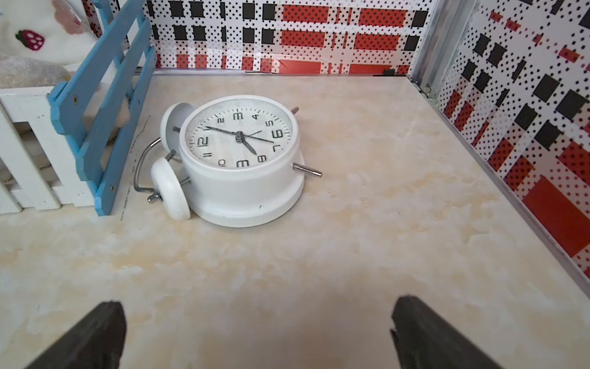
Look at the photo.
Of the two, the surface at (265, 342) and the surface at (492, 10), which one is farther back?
The surface at (492, 10)

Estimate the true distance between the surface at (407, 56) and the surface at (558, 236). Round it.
29 cm

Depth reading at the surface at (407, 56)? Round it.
47 cm

